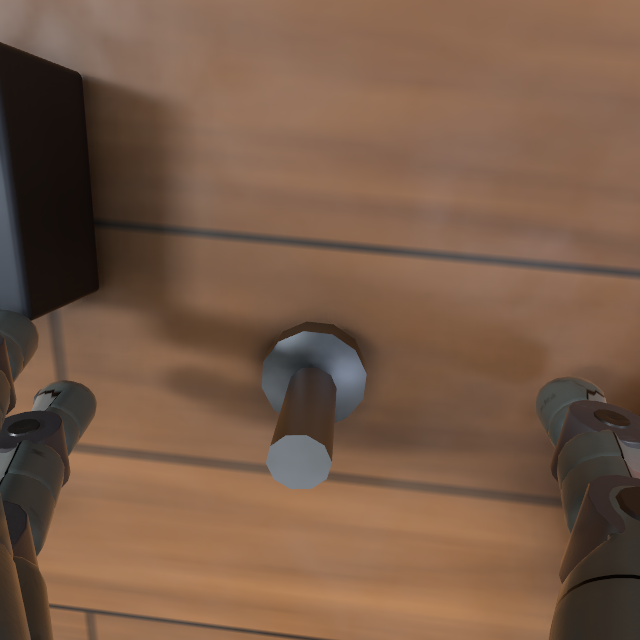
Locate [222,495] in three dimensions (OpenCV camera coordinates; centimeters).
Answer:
(-4.0, 7.1, 17.5)

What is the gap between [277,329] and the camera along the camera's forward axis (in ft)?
0.496

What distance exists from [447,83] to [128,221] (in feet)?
0.353

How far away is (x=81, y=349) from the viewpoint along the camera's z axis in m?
0.159

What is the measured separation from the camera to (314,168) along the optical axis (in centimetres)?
13.4

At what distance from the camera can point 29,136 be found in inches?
4.33

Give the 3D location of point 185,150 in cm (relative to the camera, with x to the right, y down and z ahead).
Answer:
(-4.2, -5.3, 13.4)

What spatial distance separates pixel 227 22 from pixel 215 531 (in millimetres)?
184

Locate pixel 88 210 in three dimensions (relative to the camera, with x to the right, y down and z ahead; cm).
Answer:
(-7.4, -3.5, 13.8)

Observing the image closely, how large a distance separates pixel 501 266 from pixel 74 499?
0.627ft

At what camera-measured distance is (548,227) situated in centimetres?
13.4

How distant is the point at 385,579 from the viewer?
184mm

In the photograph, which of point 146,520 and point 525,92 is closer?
point 525,92

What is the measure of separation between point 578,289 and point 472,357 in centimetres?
4.0

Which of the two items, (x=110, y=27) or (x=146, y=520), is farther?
(x=146, y=520)

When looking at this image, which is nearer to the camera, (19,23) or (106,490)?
(19,23)

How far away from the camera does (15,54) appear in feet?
0.337

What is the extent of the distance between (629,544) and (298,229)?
112mm

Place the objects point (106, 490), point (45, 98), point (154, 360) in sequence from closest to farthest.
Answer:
point (45, 98) → point (154, 360) → point (106, 490)

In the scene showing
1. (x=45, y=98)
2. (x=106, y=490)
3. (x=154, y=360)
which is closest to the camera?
(x=45, y=98)

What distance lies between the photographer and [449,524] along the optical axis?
0.565 feet

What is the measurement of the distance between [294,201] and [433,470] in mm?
112

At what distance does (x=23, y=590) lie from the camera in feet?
0.222
